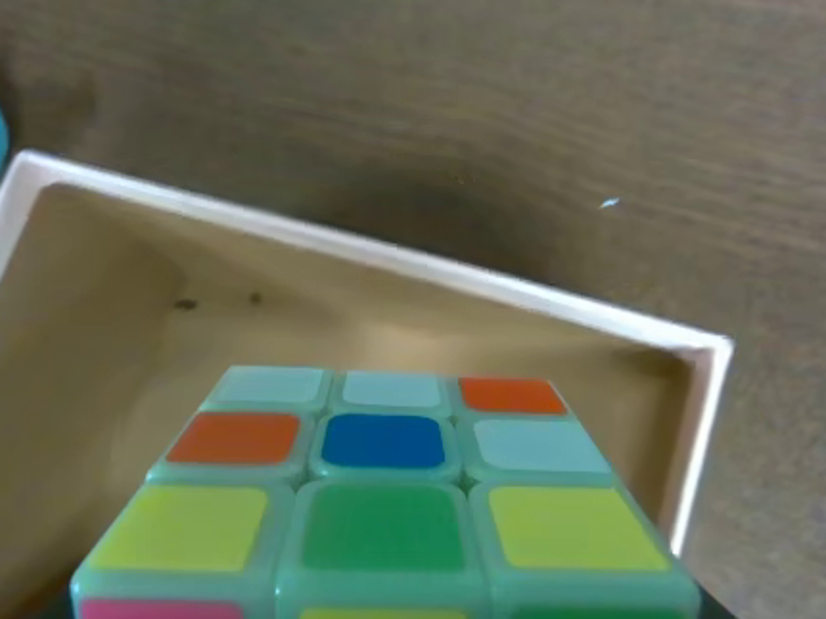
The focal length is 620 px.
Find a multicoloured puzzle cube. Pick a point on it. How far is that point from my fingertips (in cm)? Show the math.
Where the fingertips would meet: pixel (359, 542), depth ≈ 9.5 cm
Multicoloured puzzle cube: pixel (386, 566), depth ≈ 6.1 cm
Forward = object depth − fingertip depth = 6.1 − 9.5 = -3.4 cm
Right of the fingertips ≈ 0.3 cm
Down from the fingertips ≈ -1.0 cm
Straight-line distance = √(forward² + right² + down²) = √((-3.4)² + 0.3² + (-1.0)²) = 3.6 cm
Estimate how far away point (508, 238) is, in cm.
24.8
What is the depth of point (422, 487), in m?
0.07
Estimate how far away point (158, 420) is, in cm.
25.9
